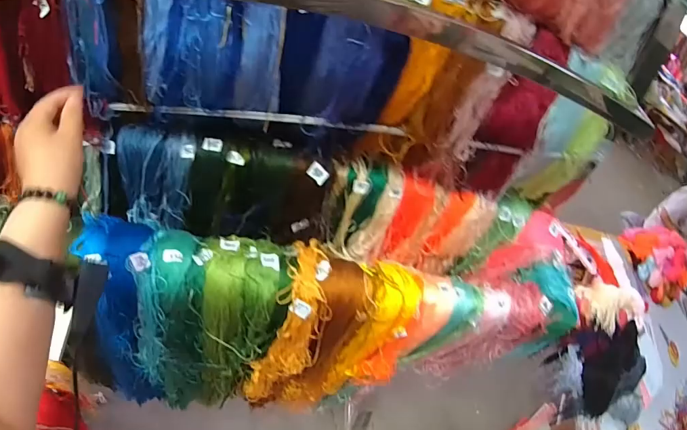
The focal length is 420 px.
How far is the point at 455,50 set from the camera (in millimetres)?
457

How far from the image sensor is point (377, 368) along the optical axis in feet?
2.083

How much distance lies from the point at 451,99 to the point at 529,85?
118 millimetres

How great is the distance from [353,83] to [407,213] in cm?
24.8

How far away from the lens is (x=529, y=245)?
689mm

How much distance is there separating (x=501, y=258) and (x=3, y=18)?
2.778 ft

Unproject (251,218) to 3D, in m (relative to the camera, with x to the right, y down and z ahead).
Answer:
(-0.142, 0.005, 0.634)

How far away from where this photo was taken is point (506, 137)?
1.786ft

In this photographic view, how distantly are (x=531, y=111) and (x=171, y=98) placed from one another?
47.4 cm

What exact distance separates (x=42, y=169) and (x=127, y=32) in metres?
0.199

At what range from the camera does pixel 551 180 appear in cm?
64.0

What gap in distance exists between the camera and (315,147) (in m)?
0.581

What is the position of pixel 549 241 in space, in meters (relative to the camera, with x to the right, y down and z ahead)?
(0.375, 0.036, 0.679)

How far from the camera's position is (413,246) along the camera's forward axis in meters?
0.702

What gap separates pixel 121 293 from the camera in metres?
0.456

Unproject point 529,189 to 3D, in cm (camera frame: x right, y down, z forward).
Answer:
(33.1, -4.8, 67.7)

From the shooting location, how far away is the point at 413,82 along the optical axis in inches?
19.00
